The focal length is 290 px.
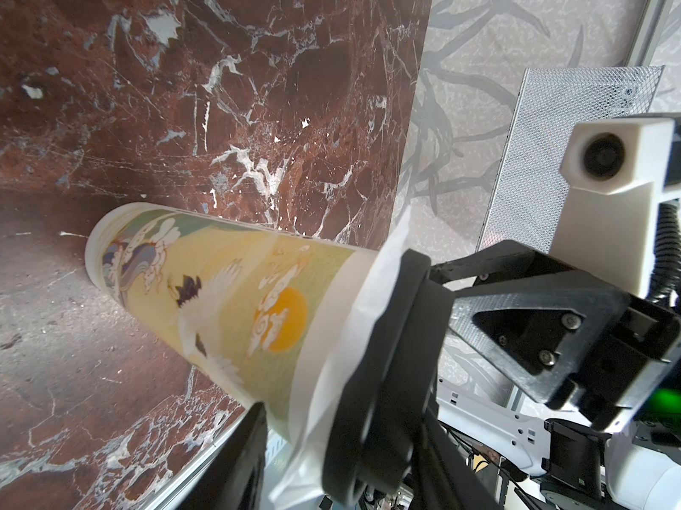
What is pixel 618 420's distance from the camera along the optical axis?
0.143 metres

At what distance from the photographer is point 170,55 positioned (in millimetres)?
172

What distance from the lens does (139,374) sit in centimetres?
20.3

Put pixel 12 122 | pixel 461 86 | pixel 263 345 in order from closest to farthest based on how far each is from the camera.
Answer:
1. pixel 263 345
2. pixel 12 122
3. pixel 461 86

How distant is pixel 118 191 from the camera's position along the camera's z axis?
0.535 feet

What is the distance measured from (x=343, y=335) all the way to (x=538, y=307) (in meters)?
0.108

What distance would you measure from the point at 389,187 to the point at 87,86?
1.797 ft

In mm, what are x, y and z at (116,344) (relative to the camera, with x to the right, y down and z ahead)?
(-148, 55, 183)

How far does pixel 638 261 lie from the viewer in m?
0.149

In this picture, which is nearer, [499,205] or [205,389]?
[205,389]

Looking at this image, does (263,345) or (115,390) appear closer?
(263,345)

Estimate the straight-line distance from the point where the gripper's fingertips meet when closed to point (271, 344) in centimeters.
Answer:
3.1

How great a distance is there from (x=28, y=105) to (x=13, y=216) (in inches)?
1.90

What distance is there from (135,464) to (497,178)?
0.655 metres

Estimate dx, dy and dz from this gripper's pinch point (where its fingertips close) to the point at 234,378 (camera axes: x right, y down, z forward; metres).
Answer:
(-0.033, -0.010, 0.002)

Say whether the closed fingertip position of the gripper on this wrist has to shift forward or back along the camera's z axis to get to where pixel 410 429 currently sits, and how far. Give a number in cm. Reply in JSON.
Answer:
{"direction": "back", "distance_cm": 1.7}

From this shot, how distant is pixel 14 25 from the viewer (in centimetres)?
11.5

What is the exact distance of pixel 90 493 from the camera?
0.626ft

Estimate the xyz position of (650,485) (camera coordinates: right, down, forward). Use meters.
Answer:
(0.306, 0.214, 0.294)

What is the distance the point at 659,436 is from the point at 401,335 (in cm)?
26.0

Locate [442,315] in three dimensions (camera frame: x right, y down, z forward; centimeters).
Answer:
(3.0, 1.7, 8.7)

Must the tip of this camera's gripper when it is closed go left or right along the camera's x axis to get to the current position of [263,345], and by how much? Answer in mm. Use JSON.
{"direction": "left", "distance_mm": 21}

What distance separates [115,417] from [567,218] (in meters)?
0.319

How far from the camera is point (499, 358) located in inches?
5.72

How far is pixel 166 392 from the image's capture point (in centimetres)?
22.8

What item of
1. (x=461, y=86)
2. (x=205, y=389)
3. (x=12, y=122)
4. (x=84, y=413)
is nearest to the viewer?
(x=12, y=122)
